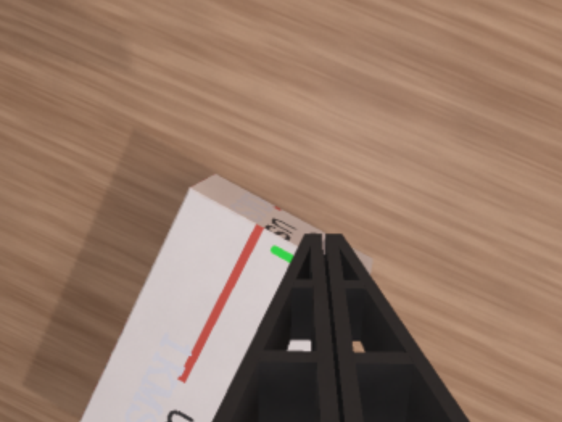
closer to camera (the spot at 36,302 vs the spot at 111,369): the spot at 111,369
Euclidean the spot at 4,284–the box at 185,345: 104mm
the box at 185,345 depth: 245mm
